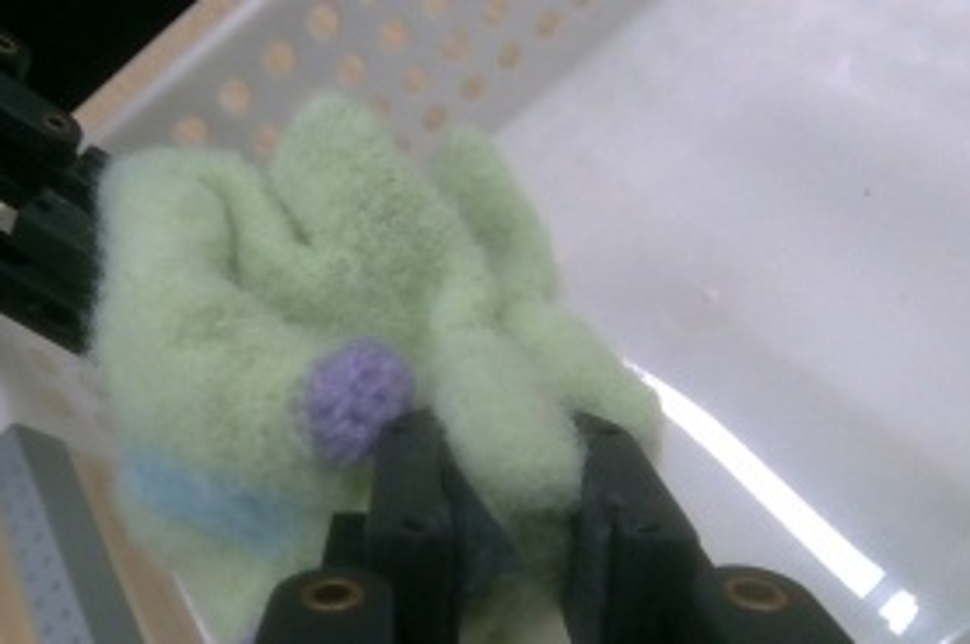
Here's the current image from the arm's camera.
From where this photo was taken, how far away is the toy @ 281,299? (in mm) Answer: ~108 millimeters
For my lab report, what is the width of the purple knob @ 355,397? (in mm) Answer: ~16 millimeters
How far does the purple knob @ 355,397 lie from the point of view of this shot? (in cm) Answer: ~9.4 centimeters
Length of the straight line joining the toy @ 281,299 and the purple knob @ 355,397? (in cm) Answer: ~2.3 centimeters
